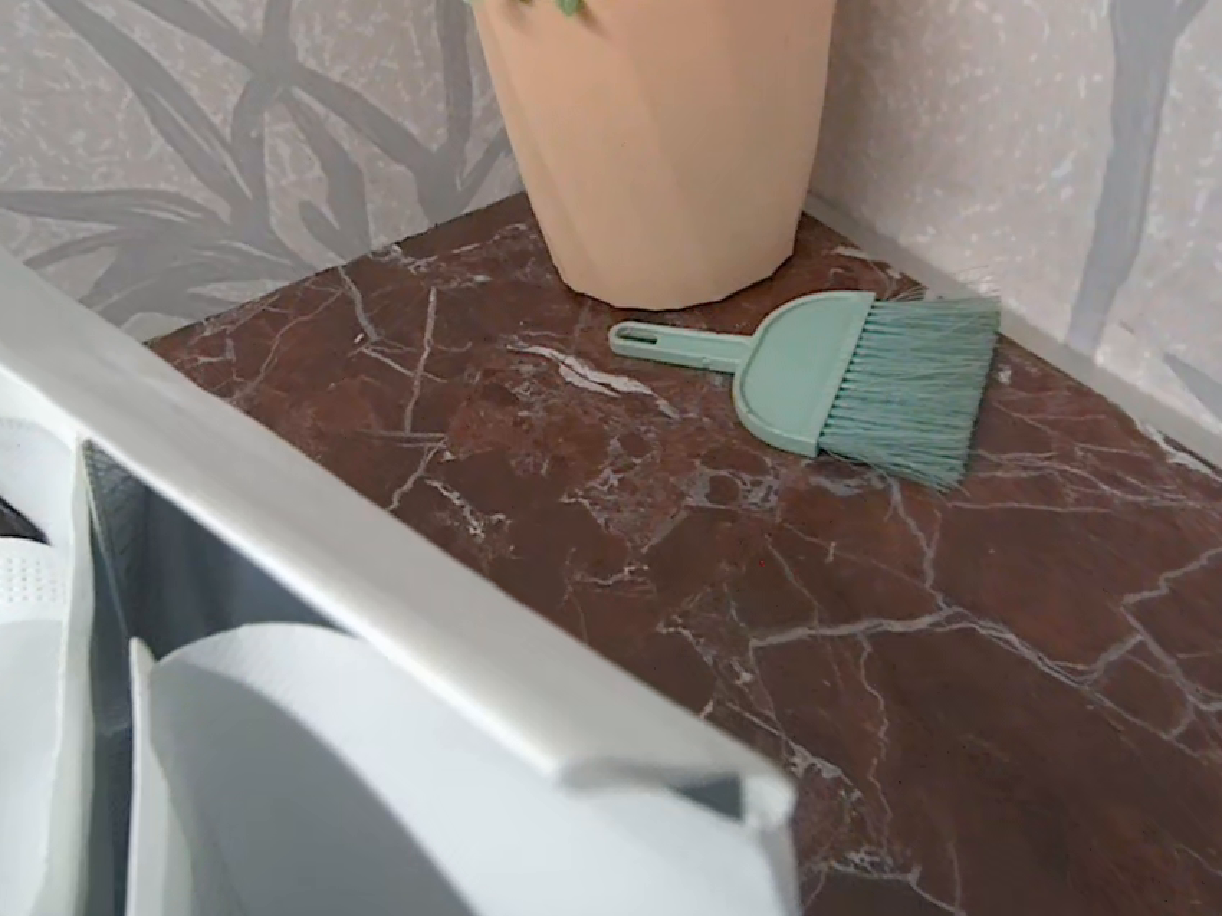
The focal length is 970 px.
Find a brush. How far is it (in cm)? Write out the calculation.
Position in the image: (854, 371)
Edges: (684, 327), (982, 397)
Span in the image = √((982 - 684)² + (397 - 327)²) = 306 px
Physical span ≈ 15.4 cm
Distance from the camera = focal length · physical span / span in the image = 970 · 15.4 / 306 = 48.8 cm
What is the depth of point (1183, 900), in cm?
29.6
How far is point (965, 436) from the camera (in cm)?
43.8
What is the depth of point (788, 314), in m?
0.537
